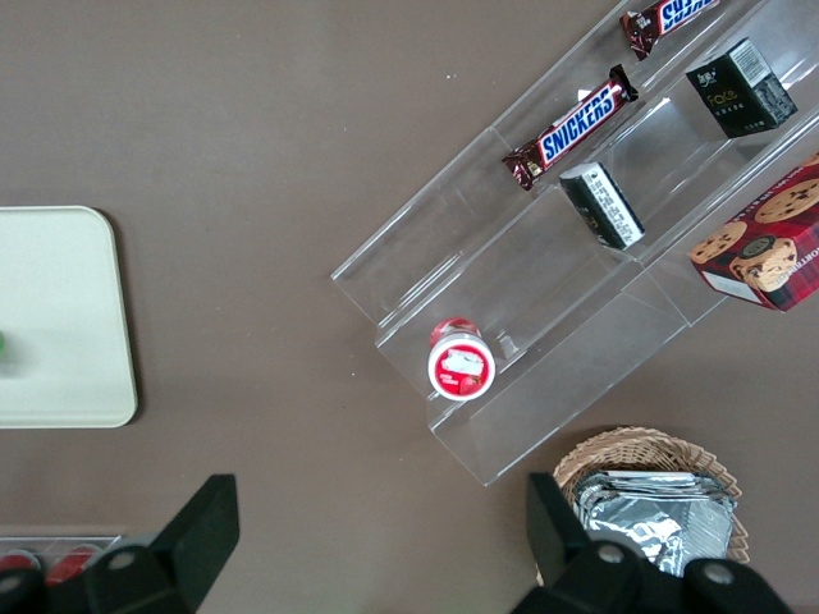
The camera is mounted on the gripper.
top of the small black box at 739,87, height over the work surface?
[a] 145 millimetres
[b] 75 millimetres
[a]
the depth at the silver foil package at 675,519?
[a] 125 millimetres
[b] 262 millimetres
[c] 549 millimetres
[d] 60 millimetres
[c]
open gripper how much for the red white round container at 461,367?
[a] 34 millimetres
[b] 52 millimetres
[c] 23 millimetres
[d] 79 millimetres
[b]
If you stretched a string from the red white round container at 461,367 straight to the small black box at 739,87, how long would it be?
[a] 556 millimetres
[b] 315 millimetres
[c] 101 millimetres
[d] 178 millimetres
[b]
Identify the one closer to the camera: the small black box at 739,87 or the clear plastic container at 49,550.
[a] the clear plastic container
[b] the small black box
[b]
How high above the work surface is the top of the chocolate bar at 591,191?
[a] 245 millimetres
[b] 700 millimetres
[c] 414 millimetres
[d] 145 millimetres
[d]
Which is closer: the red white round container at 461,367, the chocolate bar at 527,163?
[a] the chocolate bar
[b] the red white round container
[b]
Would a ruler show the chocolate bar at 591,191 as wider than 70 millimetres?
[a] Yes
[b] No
[b]
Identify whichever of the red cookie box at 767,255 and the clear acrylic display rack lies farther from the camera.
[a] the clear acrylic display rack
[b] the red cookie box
[a]
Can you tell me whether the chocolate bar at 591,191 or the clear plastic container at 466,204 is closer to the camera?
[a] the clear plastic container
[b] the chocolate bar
[b]
